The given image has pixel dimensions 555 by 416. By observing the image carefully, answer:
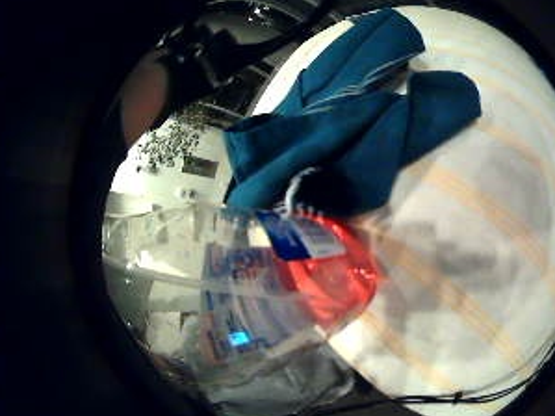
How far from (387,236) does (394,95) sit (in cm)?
12.2

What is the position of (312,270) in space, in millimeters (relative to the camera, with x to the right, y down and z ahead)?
(17, 31, 65)

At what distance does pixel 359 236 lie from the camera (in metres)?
0.11

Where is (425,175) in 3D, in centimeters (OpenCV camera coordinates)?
(10.7, -2.6, 6.5)

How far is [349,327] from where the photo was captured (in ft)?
0.33

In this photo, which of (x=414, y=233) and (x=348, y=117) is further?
(x=348, y=117)

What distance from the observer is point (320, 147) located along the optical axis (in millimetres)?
113

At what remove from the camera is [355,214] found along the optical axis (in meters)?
0.11

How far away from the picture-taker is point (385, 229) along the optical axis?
0.299ft

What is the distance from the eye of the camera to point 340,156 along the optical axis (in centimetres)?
11.3

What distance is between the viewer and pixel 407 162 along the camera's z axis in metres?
0.08

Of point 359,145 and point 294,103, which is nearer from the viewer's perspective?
point 359,145

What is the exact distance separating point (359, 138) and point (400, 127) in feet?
0.12

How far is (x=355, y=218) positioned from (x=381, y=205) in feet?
0.10

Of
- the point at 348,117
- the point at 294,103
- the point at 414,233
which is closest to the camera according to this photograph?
the point at 414,233

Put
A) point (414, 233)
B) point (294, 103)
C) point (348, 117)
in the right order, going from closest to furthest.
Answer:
point (414, 233)
point (348, 117)
point (294, 103)

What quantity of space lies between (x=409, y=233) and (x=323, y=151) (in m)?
0.10

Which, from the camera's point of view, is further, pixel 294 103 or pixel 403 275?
pixel 294 103

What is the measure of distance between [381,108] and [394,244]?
113 mm

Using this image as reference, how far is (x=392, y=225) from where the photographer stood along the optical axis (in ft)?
0.28

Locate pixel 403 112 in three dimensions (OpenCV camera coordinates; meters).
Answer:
(0.089, -0.075, 0.063)

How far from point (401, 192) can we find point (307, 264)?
0.306ft

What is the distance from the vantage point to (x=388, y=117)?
7.4cm
